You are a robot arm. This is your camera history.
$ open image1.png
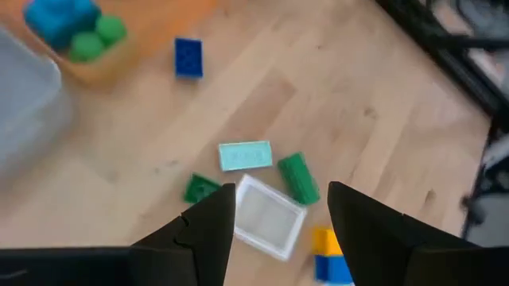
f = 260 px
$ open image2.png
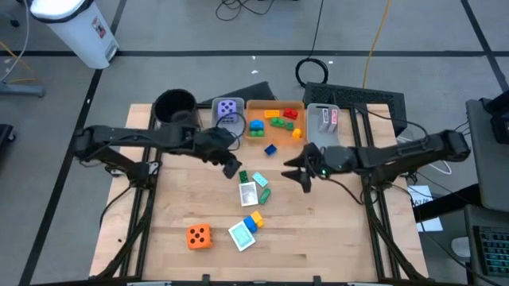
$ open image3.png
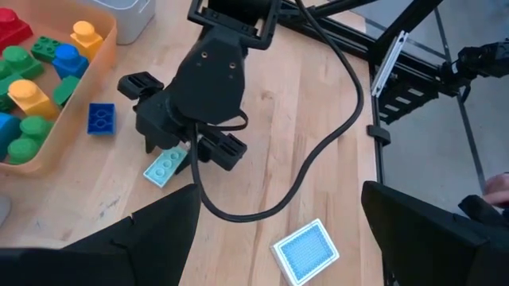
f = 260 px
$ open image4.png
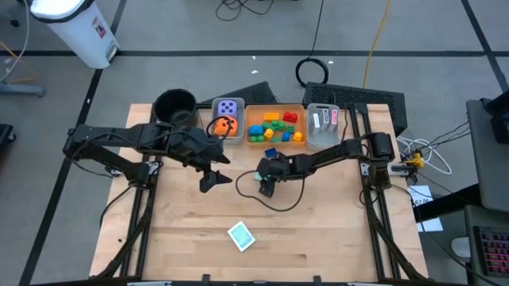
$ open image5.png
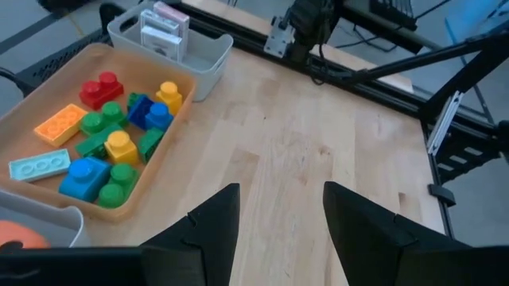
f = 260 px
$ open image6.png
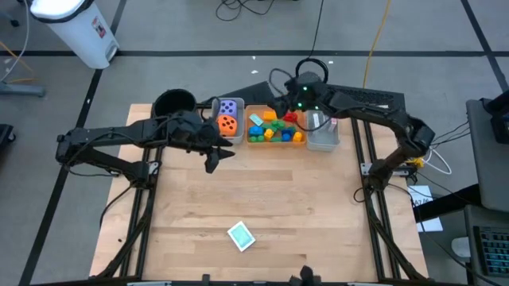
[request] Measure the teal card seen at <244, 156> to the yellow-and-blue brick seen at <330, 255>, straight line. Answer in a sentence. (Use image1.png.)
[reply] The distance is about 15.5 centimetres.
